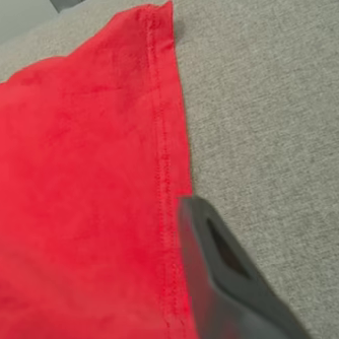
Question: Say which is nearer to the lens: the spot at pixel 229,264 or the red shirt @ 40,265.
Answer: spot at pixel 229,264

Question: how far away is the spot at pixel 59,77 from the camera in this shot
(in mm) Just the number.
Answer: 315

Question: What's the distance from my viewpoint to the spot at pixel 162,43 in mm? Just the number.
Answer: 323

